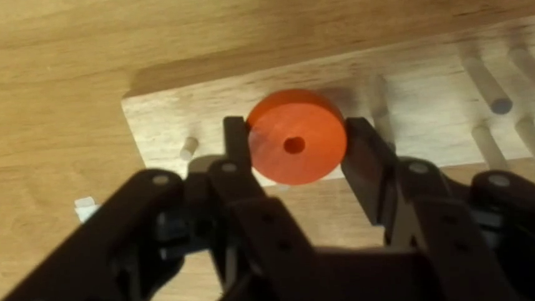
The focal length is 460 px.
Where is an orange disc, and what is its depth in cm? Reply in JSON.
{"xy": [310, 162], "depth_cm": 16.2}
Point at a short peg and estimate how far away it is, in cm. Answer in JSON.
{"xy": [188, 148], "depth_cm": 20.4}
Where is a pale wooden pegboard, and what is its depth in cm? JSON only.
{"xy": [422, 114], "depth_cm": 17.3}
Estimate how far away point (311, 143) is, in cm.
15.9
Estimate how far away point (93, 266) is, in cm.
8.9
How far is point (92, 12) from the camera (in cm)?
20.6
